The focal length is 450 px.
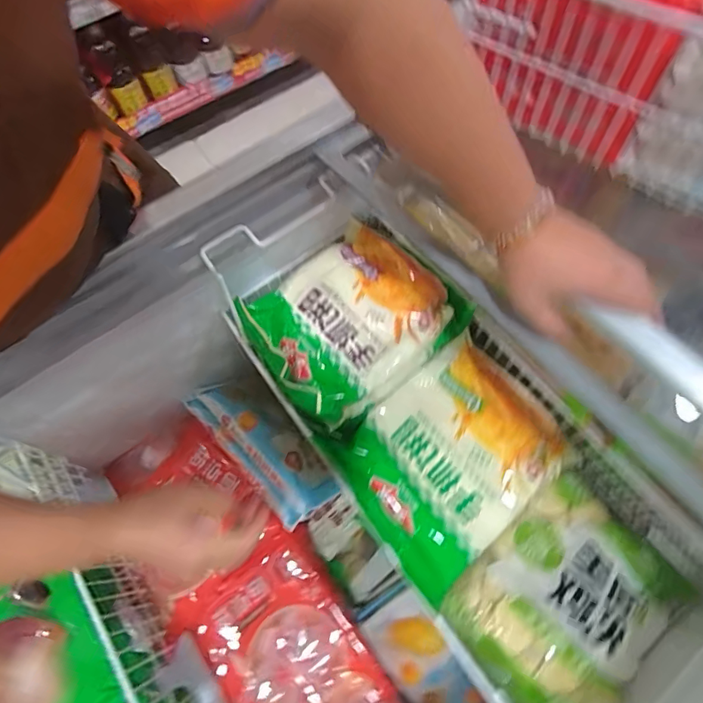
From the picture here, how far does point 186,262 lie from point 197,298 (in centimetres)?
6.1

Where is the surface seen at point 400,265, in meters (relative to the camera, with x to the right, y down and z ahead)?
(0.068, -0.121, 0.625)

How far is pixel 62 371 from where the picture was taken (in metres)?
0.528

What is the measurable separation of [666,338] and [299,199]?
0.420 meters

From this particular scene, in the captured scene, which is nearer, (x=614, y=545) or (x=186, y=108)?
(x=614, y=545)

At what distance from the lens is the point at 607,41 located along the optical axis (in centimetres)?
39.3

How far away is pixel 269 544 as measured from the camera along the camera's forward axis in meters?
0.749

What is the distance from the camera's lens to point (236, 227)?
0.543m

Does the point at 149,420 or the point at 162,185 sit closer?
the point at 162,185

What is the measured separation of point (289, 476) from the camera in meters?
0.689

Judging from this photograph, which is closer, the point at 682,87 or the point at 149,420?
the point at 682,87

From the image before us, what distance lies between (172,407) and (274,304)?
28.0cm

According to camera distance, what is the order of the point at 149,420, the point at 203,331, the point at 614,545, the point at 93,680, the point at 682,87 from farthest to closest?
the point at 149,420 > the point at 203,331 > the point at 614,545 > the point at 93,680 > the point at 682,87

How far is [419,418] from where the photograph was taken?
0.597m

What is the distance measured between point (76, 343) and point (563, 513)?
617 millimetres

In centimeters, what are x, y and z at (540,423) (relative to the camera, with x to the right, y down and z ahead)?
(25.0, 9.3, 61.0)

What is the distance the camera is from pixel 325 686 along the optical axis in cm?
68.4

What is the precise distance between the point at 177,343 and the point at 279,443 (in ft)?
0.707

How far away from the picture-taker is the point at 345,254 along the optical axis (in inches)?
25.24

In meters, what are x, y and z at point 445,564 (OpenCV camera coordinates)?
(0.107, 0.241, 0.534)

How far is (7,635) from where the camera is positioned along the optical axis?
0.491 metres

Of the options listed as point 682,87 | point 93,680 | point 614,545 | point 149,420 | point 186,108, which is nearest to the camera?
point 682,87

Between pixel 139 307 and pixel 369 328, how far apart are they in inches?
11.18
